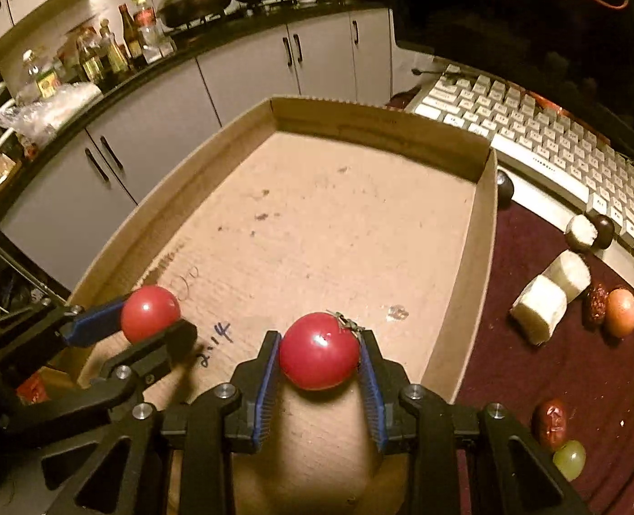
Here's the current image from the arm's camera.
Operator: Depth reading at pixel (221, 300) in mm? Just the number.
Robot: 154
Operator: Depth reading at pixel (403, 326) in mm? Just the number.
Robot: 136
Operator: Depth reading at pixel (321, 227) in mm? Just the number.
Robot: 177
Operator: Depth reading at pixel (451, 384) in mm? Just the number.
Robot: 90
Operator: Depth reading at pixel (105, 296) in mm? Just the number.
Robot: 151
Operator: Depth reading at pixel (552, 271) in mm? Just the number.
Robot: 122
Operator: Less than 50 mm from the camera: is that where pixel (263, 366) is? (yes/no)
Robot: no
